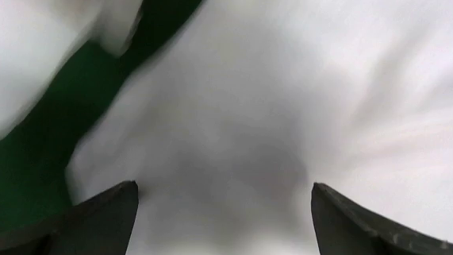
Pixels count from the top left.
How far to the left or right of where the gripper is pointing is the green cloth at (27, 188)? 9.5 centimeters left.
